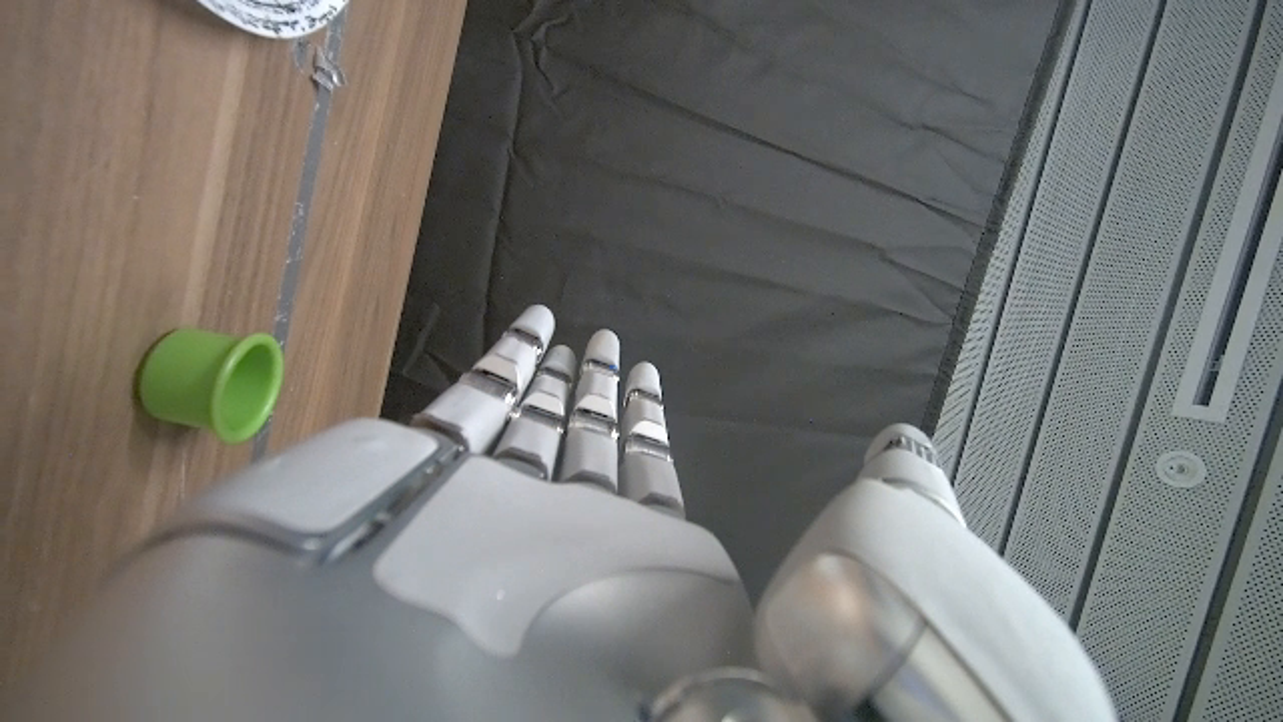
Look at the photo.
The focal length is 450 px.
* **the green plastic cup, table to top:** 0.03 metres
